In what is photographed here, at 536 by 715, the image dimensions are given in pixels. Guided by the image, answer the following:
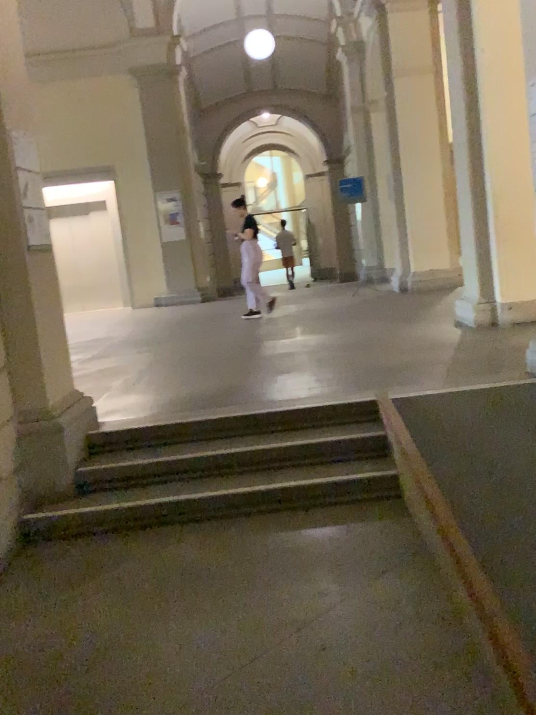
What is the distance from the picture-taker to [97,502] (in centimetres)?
433

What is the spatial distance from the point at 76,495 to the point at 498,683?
278 cm

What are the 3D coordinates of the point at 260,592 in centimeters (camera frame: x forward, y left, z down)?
(325, 3, 98)

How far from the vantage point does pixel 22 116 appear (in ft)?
14.6

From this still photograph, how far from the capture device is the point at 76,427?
4714mm

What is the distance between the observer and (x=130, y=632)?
3054 millimetres

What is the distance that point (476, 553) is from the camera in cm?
284

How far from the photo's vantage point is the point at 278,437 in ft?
15.4

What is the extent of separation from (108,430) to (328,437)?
55.3 inches

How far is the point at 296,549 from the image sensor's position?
3624 millimetres

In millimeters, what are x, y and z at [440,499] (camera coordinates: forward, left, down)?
(3194, -718, 588)

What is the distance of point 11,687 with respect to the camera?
9.18ft

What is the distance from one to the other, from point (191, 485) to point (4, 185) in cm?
195

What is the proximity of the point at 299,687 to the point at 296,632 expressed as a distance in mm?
342

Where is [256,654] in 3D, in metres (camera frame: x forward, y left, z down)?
(2.79, 0.04, 1.06)

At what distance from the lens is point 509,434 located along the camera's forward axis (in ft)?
12.8
